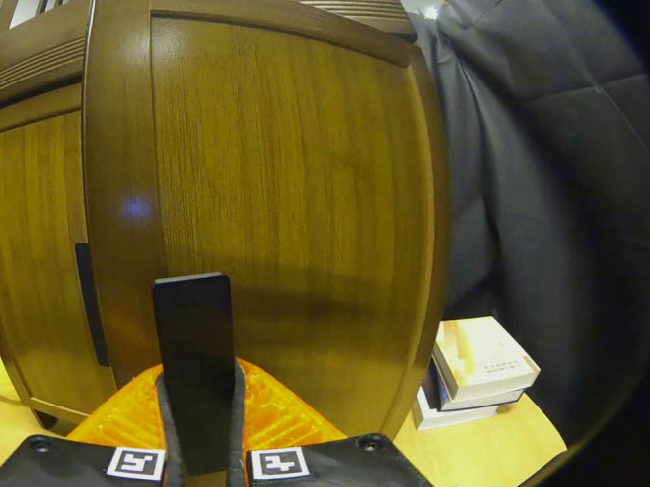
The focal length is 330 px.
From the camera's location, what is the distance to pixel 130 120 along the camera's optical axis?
0.115 meters

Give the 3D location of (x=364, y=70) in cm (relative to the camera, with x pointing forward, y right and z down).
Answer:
(17.6, 3.5, -12.0)

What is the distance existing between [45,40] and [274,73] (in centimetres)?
31.2

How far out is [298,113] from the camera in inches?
6.10

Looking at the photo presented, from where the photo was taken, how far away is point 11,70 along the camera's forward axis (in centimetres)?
17.8

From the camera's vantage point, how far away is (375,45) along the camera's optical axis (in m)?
0.181

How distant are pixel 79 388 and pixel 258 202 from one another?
36.1 cm

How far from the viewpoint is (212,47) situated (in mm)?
126

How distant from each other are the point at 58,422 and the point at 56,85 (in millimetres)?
601

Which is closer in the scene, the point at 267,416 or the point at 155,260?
the point at 267,416

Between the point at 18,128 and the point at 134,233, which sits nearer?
the point at 134,233

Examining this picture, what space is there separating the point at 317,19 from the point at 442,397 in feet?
1.933

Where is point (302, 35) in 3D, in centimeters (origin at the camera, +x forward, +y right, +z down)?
(15.0, -0.1, -13.4)

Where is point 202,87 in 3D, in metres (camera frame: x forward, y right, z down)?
(0.128, -0.053, -0.085)

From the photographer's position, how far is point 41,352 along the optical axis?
25.3cm

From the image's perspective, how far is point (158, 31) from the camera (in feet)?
0.363

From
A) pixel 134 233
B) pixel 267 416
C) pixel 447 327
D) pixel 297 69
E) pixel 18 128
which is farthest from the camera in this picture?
pixel 447 327

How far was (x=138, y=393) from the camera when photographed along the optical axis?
0.090 metres

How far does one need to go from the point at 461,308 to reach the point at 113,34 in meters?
1.202

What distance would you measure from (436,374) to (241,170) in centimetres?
59.2

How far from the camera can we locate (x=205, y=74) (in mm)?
127

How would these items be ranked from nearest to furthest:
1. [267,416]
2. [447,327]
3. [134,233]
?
[267,416] < [134,233] < [447,327]

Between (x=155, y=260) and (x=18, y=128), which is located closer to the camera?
(x=155, y=260)
